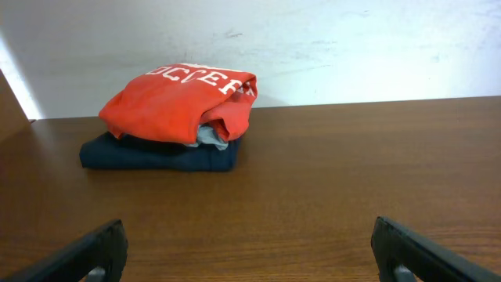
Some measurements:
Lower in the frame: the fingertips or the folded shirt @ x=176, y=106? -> The fingertips are lower in the frame.
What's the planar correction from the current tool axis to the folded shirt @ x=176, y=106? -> You'd move 10.6 centimetres left and 4.1 centimetres down.
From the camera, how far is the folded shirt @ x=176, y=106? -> It's about 36.0 centimetres away.
